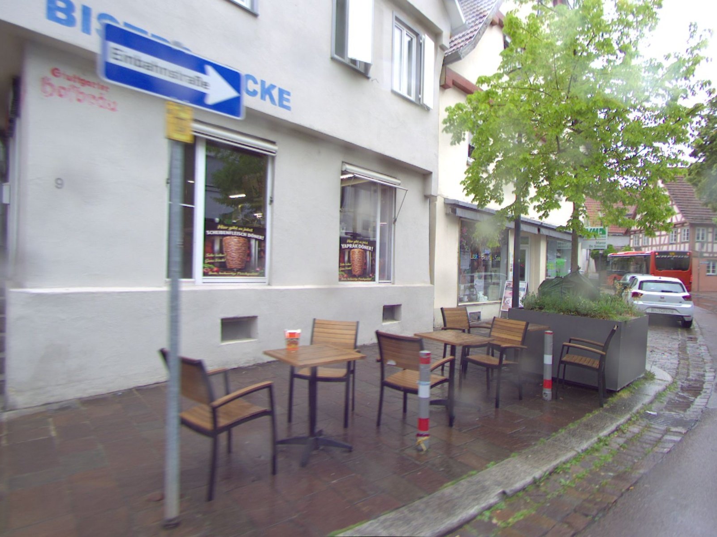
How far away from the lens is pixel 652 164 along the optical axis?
4974mm

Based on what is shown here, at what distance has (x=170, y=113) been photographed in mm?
2500

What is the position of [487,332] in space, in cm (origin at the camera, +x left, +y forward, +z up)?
(-159, 534, -75)

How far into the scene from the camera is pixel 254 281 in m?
6.45

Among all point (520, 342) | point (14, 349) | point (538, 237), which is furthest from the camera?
point (538, 237)

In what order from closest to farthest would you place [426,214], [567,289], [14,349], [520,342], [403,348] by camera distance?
[14,349], [520,342], [567,289], [403,348], [426,214]

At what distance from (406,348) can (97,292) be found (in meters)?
5.71

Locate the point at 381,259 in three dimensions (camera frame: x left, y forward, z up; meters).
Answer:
(-0.46, 8.77, 0.18)

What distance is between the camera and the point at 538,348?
534 cm

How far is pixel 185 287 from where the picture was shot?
557 cm

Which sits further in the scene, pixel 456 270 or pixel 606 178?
pixel 456 270

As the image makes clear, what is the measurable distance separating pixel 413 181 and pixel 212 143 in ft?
22.8

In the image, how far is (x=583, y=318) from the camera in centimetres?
555

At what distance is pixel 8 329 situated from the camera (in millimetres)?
4288

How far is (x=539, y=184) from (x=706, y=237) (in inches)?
1572

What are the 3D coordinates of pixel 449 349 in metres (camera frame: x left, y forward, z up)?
(-2.26, 10.85, -1.95)

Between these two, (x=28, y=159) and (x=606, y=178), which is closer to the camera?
(x=28, y=159)

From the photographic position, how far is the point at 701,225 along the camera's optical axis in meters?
35.6

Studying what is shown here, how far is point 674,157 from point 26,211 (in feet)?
25.8

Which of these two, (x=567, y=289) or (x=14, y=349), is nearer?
(x=14, y=349)

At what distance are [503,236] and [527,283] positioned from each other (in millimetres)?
2773

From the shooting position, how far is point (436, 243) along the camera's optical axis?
1048cm

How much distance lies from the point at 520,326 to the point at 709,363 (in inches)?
191
